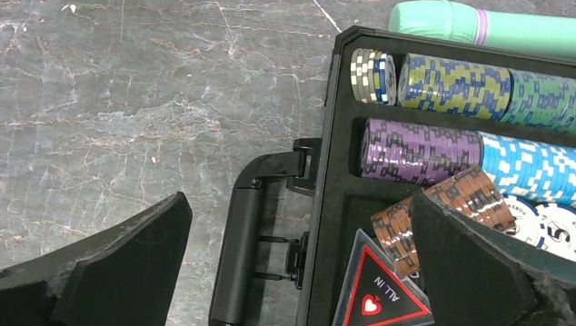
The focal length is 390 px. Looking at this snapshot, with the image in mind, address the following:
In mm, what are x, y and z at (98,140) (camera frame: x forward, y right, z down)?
(308, -146, -18)

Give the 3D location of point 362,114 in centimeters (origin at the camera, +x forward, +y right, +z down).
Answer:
(25.8, 4.9, -3.2)

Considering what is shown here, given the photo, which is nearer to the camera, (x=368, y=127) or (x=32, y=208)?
(x=368, y=127)

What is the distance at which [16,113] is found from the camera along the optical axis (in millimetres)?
315

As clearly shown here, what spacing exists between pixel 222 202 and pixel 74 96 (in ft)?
0.488

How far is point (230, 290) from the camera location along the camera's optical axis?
257 millimetres

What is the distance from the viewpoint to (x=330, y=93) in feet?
0.857

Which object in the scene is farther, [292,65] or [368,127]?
[292,65]

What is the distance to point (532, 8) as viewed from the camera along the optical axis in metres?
0.341

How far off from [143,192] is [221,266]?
0.085m

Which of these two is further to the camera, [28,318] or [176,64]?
[176,64]

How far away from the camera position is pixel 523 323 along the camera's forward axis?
0.073 m

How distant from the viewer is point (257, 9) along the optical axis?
1.114ft

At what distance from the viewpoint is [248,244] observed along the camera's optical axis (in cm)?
26.5

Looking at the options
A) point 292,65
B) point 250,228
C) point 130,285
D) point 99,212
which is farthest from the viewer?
point 292,65

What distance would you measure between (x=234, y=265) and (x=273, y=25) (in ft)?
0.658

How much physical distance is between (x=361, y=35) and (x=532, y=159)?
0.452 ft

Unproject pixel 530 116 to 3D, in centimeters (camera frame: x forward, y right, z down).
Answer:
(24.9, 15.9, -3.0)

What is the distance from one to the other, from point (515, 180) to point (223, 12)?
0.859ft

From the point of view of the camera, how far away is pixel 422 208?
133 millimetres

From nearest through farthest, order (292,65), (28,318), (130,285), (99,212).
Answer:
1. (28,318)
2. (130,285)
3. (99,212)
4. (292,65)

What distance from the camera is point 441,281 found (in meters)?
0.115

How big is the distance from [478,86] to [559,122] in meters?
0.060
